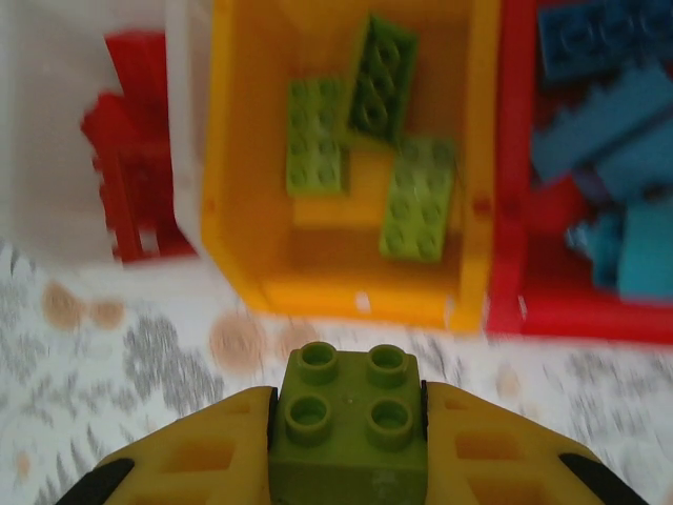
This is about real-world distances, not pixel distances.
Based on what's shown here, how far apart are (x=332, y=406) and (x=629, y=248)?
0.130 m

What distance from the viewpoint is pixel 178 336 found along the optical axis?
0.274 m

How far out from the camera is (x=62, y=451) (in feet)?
0.989

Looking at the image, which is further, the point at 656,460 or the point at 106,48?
the point at 106,48

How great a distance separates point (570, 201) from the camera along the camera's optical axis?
0.206 m

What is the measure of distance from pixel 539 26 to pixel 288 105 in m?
0.130

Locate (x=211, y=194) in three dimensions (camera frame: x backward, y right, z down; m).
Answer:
(-0.179, -0.056, -0.025)

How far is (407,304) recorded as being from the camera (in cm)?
19.2

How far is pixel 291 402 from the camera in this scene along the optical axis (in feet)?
0.248

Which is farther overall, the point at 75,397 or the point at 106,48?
the point at 75,397

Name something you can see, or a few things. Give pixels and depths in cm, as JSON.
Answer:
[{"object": "small green brick", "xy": [350, 405], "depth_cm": 7.8}]

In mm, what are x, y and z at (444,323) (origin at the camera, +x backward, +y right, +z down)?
(-195, 50, 34)

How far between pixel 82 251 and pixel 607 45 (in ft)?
0.995

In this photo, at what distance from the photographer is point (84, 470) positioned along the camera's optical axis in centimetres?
29.6

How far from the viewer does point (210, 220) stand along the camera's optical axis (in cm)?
17.9

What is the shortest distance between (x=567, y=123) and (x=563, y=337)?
0.094 metres

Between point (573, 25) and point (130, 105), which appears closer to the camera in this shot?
point (573, 25)

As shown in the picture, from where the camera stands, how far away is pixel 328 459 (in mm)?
68
